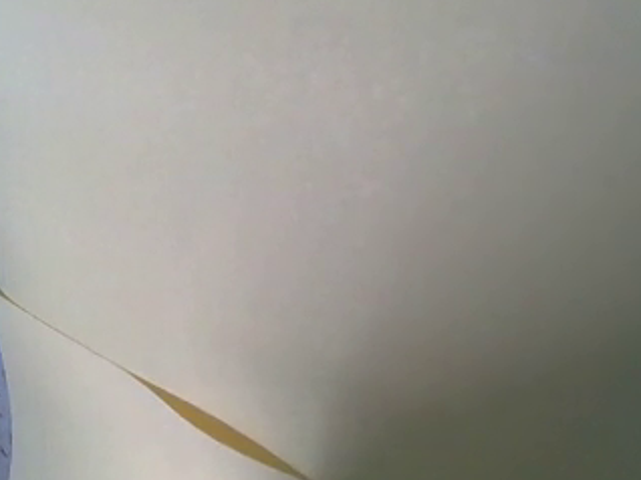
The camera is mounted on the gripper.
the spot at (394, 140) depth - 6.2 cm
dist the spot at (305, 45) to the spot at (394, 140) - 1.1 cm
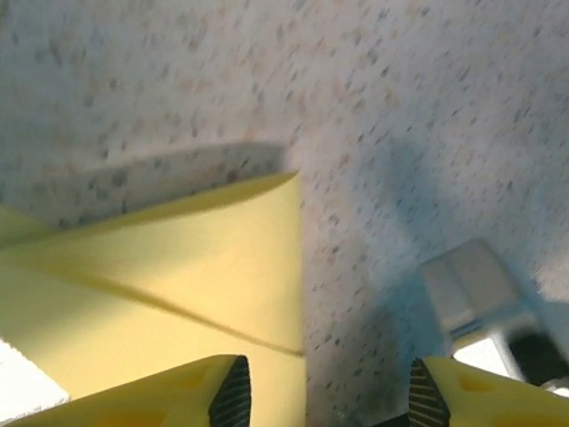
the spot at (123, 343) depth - 12.6 cm
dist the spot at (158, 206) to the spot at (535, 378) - 9.8 cm
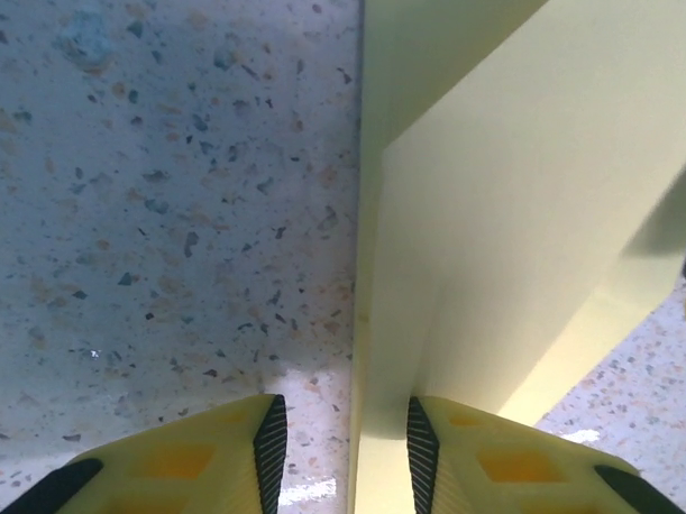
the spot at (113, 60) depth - 7.1 cm
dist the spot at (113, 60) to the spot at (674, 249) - 13.9 cm
